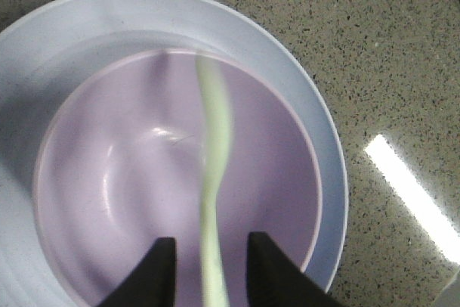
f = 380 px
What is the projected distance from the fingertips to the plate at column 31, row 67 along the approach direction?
about 3.9 in
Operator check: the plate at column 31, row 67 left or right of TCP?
left
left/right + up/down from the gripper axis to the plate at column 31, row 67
left 3.5 in, up 1.9 in
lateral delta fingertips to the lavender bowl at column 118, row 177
left 2.0 in
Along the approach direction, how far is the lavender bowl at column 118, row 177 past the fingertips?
about 3.6 in
